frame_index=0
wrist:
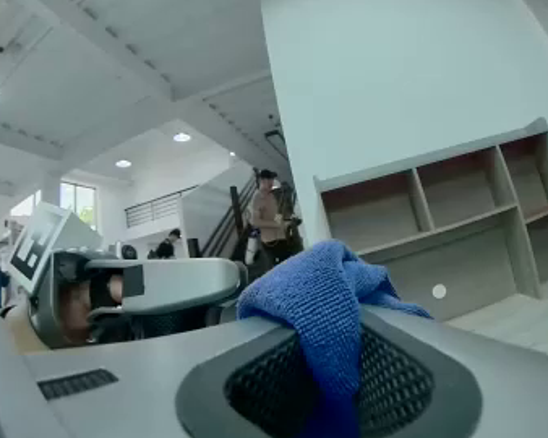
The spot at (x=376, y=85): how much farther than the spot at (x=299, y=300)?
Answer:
Roughly 72.0 cm.
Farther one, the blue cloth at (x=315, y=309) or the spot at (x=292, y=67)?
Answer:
That would be the spot at (x=292, y=67).
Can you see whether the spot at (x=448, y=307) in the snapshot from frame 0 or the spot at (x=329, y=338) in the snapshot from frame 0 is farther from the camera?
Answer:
That would be the spot at (x=448, y=307) in the snapshot from frame 0.
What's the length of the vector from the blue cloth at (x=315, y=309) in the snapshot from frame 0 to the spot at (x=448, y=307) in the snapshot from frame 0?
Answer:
Around 89.6 cm, point to point.
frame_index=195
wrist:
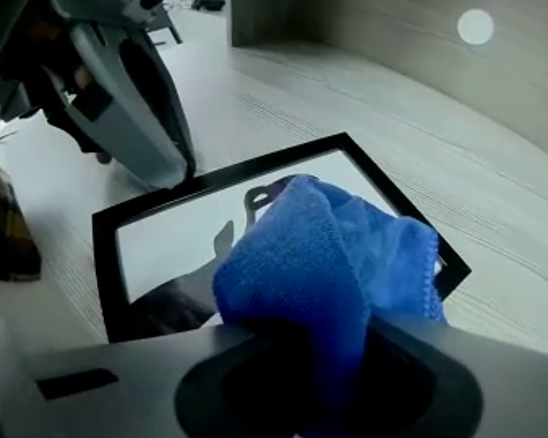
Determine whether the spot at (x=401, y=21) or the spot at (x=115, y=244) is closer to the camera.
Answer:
The spot at (x=115, y=244) is nearer the lens.
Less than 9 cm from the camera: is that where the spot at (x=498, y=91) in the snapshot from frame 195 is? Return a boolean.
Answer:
false
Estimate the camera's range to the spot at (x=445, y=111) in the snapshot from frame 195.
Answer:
Roughly 25.2 cm.
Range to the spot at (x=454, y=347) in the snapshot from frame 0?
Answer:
About 6.1 cm from the camera.
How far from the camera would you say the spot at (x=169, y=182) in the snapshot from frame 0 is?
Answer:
It's about 440.6 cm away.
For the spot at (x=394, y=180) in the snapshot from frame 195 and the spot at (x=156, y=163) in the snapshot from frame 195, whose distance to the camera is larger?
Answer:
The farther one is the spot at (x=394, y=180) in the snapshot from frame 195.
